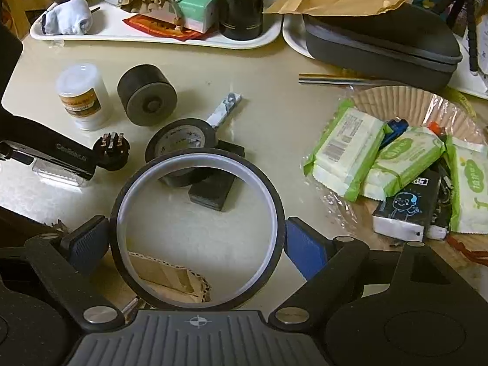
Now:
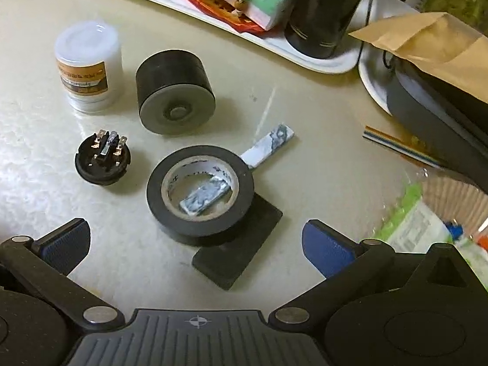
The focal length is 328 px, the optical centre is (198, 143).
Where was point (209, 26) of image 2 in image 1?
[161, 44]
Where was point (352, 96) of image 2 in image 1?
[285, 57]
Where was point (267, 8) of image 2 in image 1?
[198, 16]
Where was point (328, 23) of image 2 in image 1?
[248, 10]
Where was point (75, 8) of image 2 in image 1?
[59, 63]
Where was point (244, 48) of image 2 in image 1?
[191, 52]
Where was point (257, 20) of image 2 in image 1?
[195, 27]
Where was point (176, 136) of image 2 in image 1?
[157, 124]
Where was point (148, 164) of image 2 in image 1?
[142, 146]
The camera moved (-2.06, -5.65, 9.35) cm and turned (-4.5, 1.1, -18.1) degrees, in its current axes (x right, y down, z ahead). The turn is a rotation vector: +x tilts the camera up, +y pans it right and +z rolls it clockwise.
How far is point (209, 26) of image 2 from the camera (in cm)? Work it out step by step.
Match in image 1: (161, 44)
Lens distortion: small
Corrected for the turn = (161, 44) rotated by (4.5, -1.1, 18.1) degrees = (191, 8)
Parallax in x = 191 − 209 = -18 px
Pixels from centre = 191 − 198 = -7 px
Depth = (focal length × move right − pixels from centre × move ahead) / parallax = (328 × (-2.06) − (-7) × 9.35) / (-18) = (-675.68 − (-65.45)) / (-18) = -610.23 / (-18) = 33.9 cm
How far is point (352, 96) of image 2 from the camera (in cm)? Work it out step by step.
Match in image 1: (285, 57)
Lens distortion: too large to triangulate
Depth by eye ≈ 31.6 cm
